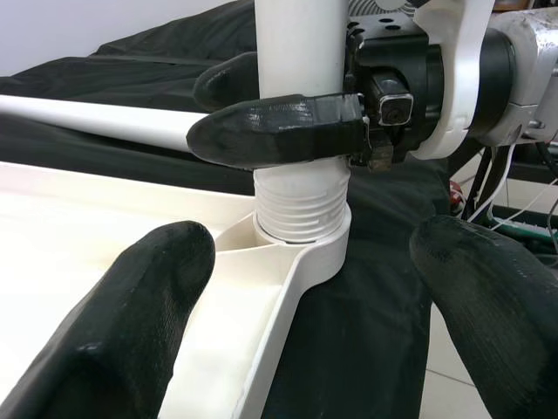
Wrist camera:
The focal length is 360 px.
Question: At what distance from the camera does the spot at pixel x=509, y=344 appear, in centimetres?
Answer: Roughly 6.4 cm

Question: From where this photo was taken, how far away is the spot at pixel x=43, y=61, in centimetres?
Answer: Roughly 51.8 cm

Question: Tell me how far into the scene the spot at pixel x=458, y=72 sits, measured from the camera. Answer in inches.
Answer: Roughly 5.3 in

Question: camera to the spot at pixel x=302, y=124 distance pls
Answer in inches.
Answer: Roughly 5.2 in

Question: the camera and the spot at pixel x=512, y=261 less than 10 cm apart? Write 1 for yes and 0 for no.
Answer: 1

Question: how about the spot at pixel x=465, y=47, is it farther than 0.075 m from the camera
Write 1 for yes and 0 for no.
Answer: 1

